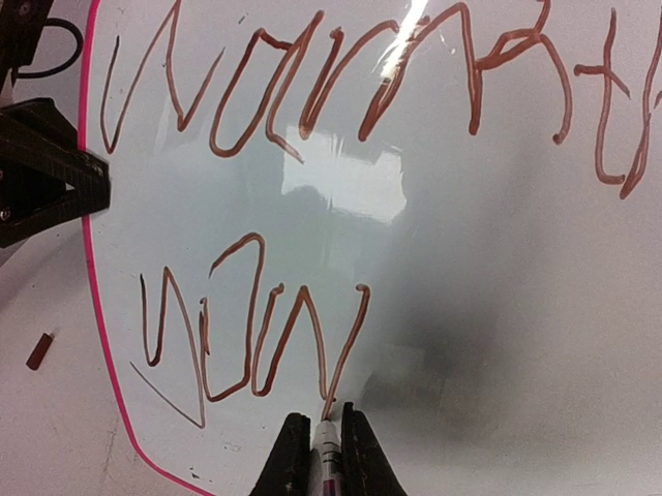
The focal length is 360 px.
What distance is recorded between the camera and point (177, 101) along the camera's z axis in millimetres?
119

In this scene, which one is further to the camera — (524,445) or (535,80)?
(524,445)

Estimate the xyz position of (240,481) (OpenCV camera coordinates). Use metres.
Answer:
(-0.047, 0.132, 0.169)

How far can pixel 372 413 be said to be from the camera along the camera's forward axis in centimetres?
13.0

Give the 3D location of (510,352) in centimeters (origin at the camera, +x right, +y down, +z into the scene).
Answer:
(6.4, 3.6, 10.8)

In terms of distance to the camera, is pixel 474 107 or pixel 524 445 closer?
pixel 474 107

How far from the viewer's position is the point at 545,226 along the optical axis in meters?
0.095

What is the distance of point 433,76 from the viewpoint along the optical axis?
93 millimetres

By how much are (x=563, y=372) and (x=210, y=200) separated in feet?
0.472

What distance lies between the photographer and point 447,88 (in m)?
0.093

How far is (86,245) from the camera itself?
0.154 metres

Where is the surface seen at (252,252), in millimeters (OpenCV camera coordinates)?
(-25, 1, 126)

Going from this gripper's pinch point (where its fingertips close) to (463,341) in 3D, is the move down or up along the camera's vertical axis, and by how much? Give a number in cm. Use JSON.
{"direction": "up", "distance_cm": 2.0}

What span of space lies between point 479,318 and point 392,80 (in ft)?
0.263

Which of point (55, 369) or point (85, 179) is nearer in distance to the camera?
point (85, 179)

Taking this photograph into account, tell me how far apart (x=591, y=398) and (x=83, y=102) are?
25.1cm

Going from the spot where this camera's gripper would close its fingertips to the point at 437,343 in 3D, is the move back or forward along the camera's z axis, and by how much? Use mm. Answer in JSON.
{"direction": "forward", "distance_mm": 21}

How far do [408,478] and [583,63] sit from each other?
17.4 cm

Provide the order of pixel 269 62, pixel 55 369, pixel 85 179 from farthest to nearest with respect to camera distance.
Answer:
pixel 55 369
pixel 85 179
pixel 269 62

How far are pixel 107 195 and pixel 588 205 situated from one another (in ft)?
0.609

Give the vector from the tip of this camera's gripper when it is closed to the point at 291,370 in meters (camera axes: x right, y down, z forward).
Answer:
(-0.015, -0.003, 0.041)

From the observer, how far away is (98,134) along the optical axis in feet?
0.440

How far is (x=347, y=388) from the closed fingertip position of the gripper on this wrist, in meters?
0.037

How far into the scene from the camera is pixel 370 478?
6.1 cm

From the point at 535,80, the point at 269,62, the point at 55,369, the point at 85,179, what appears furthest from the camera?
the point at 55,369

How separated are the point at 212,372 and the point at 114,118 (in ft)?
0.397

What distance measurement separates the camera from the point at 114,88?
12.6cm
